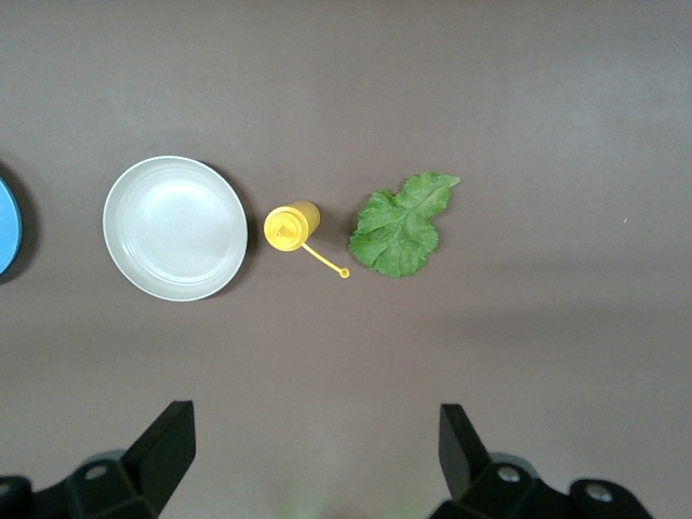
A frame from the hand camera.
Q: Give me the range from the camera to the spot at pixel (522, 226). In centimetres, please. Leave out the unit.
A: 57.4
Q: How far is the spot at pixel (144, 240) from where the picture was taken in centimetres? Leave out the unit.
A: 58.8
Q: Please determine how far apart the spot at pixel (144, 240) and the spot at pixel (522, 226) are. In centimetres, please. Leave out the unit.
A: 52.9
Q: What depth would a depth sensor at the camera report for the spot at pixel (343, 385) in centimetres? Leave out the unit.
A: 63.3
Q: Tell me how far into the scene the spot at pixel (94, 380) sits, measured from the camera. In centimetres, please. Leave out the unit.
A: 64.3
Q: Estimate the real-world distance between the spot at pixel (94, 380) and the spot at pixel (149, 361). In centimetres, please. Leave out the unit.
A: 9.7
